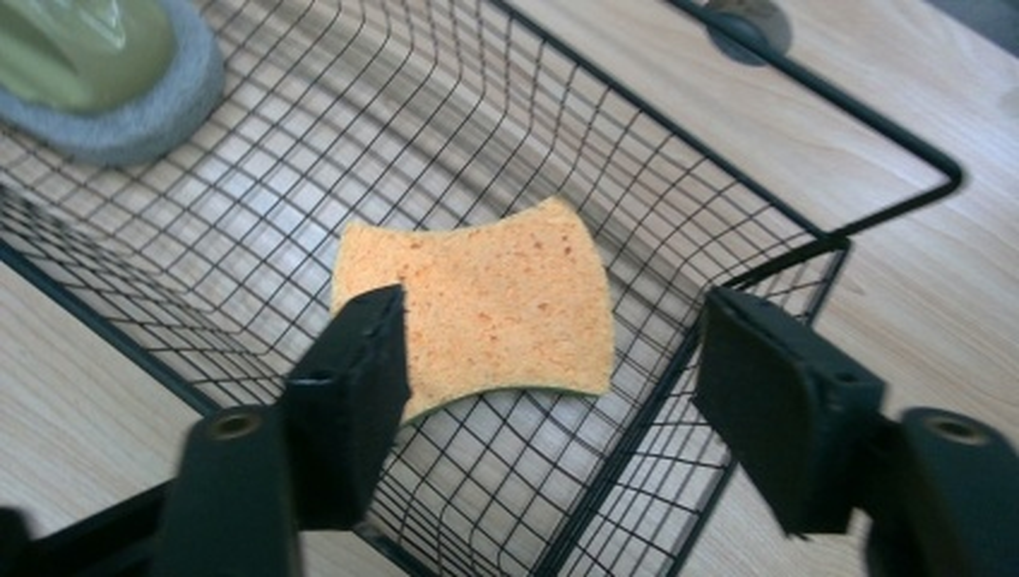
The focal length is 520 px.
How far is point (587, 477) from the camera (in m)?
0.202
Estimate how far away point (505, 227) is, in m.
0.196
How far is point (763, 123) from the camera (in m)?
0.257
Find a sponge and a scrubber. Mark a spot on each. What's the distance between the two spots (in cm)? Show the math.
Sponge: pixel (481, 299), depth ~ 18.8 cm
Scrubber: pixel (97, 73), depth ~ 18.7 cm
Difference across the image ~ 16.1 cm
Depth difference = 18.8 - 18.7 = 0.1 cm
Distance = sqrt(difference across the image**2 + depth difference**2) = sqrt(16.1**2 + 0.1**2) = 16.1 cm
